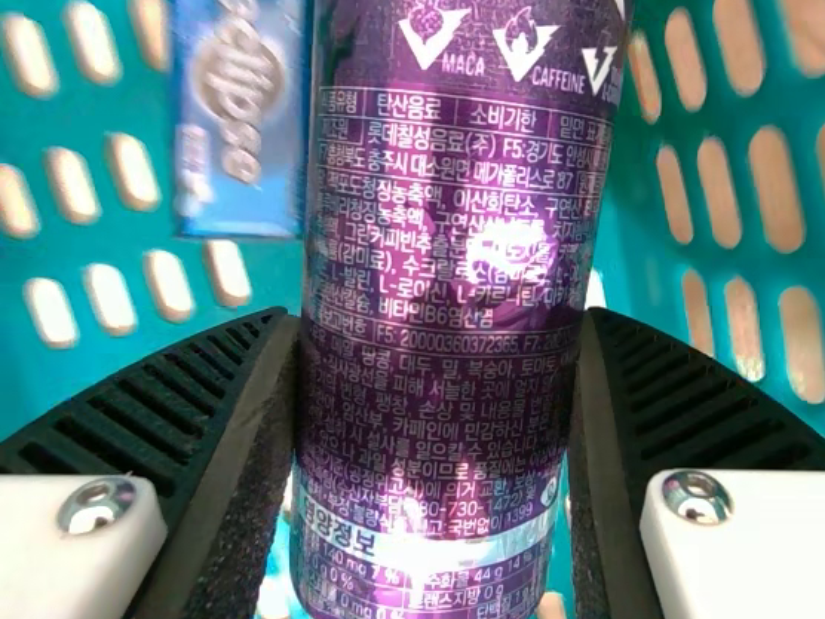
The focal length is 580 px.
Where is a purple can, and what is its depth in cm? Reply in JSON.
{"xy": [445, 223], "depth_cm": 9.0}
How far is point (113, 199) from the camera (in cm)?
17.2
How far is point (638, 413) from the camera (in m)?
0.09
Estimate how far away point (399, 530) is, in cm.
9.9
